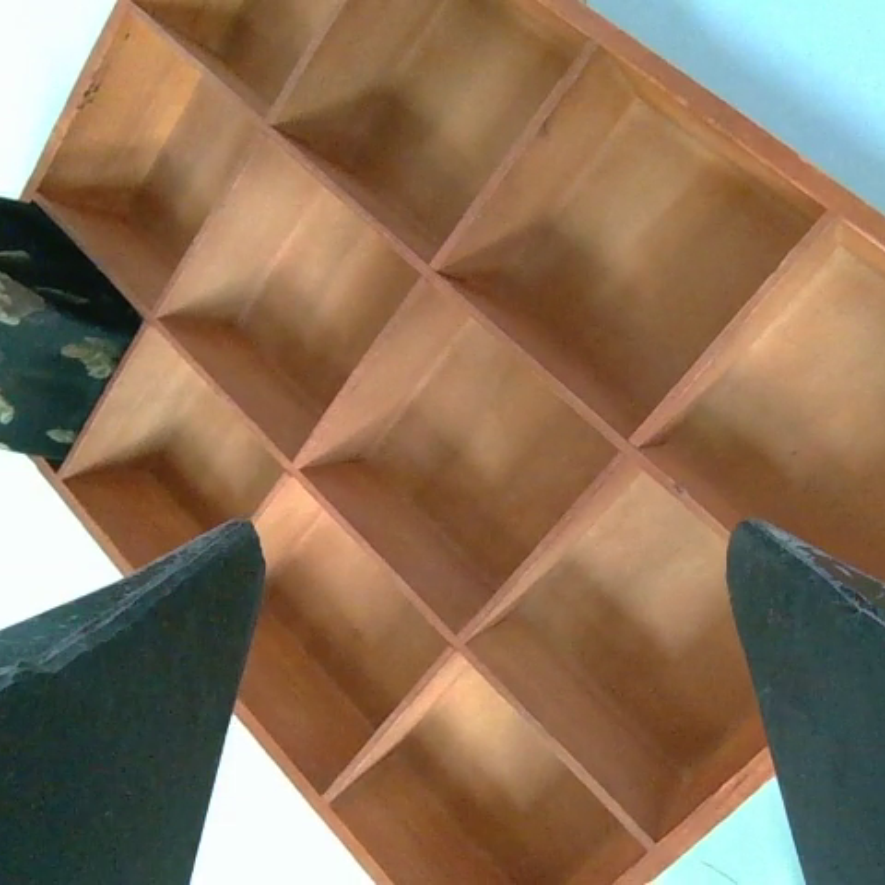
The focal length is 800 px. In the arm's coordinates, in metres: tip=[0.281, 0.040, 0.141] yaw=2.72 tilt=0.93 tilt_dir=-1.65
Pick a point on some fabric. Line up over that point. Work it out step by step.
Fabric: pixel (23, 327)
Going straight down, the gripper lands at: (632, 492)
Offset right in the image ≈ -0.208 m
Offset up in the image ≈ 0.058 m
Image right, in the arm's axes = (cos(yaw), sin(yaw)) = (cos(2.72), sin(2.72)) = (-0.912, 0.409)
Image up, in the arm's axes = (-sin(yaw), cos(yaw)) = (-0.409, -0.912)
Move = offset right · image right + offset up · image up = -0.208 · (-0.912, 0.409) + 0.058 · (-0.409, -0.912) = (0.166, -0.138) m
Goal = tip + move = (0.281, 0.040) + (0.166, -0.138) = (0.447, -0.098) m
Length of the move = √(0.166² + (-0.138)²) = 0.216 m
Lined up to begin with (within 0.02 m)? 0.216 ≥ 0.02, so no
